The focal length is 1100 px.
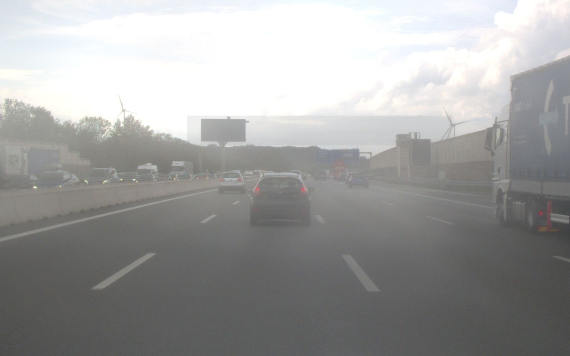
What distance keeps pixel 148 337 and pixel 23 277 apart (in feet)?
19.2

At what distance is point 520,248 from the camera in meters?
21.8

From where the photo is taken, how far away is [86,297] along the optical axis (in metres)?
13.0

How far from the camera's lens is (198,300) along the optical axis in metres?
12.8

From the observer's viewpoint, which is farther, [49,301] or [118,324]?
[49,301]

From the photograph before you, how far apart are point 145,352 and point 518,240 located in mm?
16099

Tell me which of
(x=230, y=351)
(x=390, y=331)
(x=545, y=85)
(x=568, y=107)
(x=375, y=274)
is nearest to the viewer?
(x=230, y=351)

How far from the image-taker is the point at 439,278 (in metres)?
15.6

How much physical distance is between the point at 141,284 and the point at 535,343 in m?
6.34

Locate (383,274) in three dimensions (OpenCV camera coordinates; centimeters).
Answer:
(144, 140, 1607)

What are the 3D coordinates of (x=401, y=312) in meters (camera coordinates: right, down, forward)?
(1.24, 1.42, 11.73)

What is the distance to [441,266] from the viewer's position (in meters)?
17.5

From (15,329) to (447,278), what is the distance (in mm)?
7078

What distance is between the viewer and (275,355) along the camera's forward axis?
9.00 m

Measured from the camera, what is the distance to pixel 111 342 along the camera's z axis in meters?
9.54

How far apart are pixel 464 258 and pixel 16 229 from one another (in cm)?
1260

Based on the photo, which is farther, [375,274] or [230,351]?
[375,274]

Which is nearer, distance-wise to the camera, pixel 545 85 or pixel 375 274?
pixel 375 274

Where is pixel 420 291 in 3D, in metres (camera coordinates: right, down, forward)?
(1.70, 1.41, 13.85)

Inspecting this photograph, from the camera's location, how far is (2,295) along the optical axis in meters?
13.1

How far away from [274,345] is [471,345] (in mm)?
1712

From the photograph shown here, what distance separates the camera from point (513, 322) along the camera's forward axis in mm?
11059

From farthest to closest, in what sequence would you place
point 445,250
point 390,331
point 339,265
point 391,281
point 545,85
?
point 545,85 → point 445,250 → point 339,265 → point 391,281 → point 390,331
